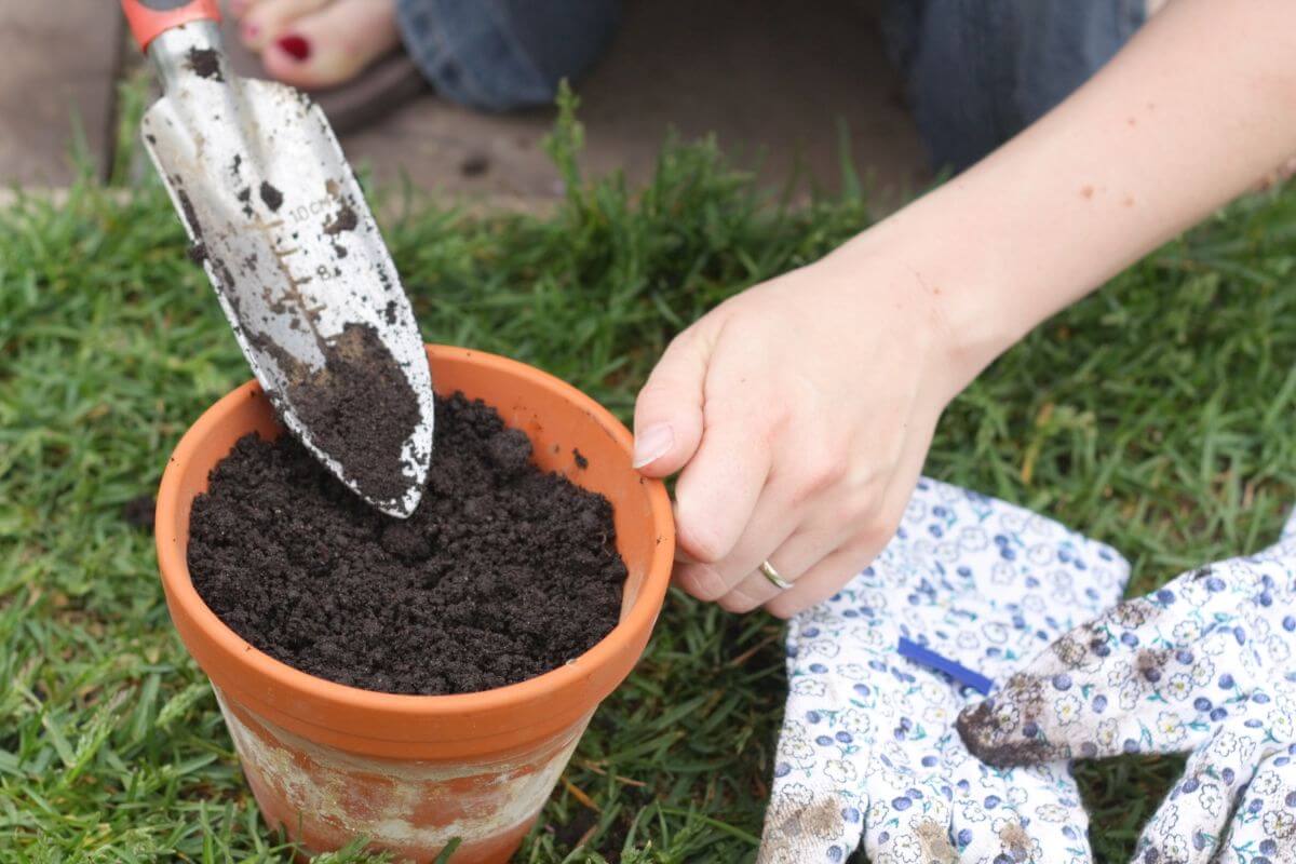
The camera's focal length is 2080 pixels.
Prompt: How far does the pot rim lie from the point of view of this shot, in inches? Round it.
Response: 25

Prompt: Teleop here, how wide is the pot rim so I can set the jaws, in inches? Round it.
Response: 6

